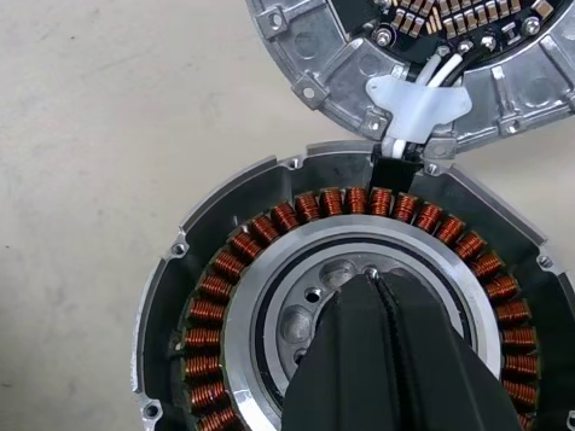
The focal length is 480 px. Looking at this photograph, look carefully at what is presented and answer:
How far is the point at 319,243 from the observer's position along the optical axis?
113mm

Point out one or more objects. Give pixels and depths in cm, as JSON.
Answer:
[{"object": "lid", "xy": [325, 53], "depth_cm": 11.2}]

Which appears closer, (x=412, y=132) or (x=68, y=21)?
(x=412, y=132)

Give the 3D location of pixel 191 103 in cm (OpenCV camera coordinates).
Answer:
(-3.2, -3.7, 16.5)

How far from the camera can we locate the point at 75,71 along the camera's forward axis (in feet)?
0.57

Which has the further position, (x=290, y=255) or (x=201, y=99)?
(x=201, y=99)

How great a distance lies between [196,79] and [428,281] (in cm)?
10.9

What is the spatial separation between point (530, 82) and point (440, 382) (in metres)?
0.08

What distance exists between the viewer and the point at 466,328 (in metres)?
0.10

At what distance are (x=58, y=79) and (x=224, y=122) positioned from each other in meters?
0.06

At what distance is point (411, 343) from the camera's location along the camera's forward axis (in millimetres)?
65

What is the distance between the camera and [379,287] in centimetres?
8.8

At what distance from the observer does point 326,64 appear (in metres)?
0.11

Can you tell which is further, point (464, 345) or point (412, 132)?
point (412, 132)

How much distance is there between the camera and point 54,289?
0.440 ft

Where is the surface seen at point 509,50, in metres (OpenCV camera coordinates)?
(0.050, -0.037, 0.106)

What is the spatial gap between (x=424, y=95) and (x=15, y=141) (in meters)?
0.13

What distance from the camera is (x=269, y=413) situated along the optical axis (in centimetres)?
9.6
